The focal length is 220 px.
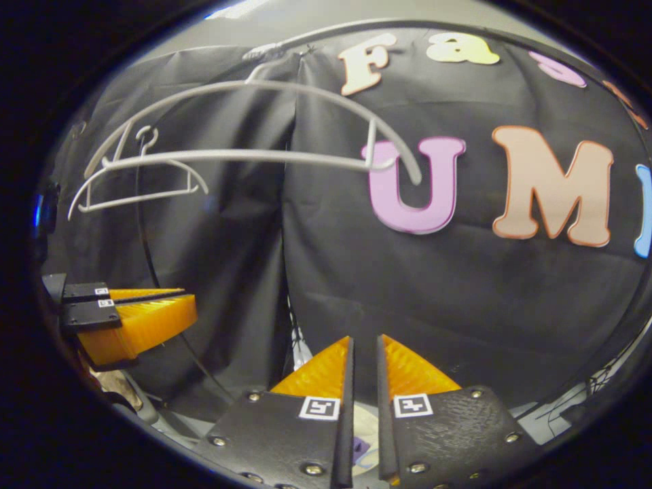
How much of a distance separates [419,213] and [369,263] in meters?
0.211

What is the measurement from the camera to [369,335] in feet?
2.035

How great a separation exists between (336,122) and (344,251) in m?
0.496

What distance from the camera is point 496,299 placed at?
0.380 meters

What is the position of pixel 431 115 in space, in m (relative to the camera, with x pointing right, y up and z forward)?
(0.250, 0.385, 0.412)

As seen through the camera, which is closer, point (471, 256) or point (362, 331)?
point (471, 256)

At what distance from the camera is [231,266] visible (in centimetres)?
65.6

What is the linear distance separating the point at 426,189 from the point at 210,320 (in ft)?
2.690

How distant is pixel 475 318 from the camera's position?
0.414 metres

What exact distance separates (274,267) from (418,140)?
651 millimetres

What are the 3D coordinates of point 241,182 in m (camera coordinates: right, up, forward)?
(-0.276, 0.221, 0.629)

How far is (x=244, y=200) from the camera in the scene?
647mm

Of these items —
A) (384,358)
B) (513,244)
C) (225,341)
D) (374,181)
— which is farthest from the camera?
(225,341)

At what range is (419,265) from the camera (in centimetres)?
50.6

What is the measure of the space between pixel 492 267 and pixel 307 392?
1.636 ft

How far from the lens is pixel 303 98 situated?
0.692 meters

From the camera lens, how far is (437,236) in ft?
1.540

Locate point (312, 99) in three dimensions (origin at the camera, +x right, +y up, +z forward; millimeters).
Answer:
(-84, 643, 671)

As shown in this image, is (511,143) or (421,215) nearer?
(511,143)

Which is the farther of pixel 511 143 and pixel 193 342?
pixel 193 342

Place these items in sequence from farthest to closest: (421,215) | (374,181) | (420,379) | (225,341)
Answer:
(225,341), (374,181), (421,215), (420,379)

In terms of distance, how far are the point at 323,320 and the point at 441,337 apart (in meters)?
0.404

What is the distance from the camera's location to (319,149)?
0.679 metres
